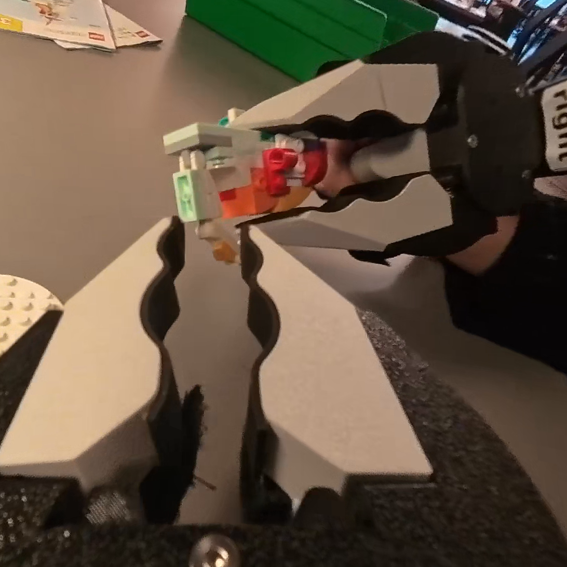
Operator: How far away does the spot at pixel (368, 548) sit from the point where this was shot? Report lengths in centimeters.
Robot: It's roughly 5.5 cm from the lens.
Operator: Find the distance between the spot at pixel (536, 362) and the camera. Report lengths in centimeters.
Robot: Depth: 31.7 cm.
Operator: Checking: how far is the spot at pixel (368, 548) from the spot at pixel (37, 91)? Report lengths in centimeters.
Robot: Looks like 35.5 cm.
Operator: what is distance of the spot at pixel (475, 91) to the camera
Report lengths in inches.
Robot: Around 7.9 in.
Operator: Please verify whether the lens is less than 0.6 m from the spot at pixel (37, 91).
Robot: Yes.
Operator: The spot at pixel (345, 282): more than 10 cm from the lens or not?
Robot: Yes.
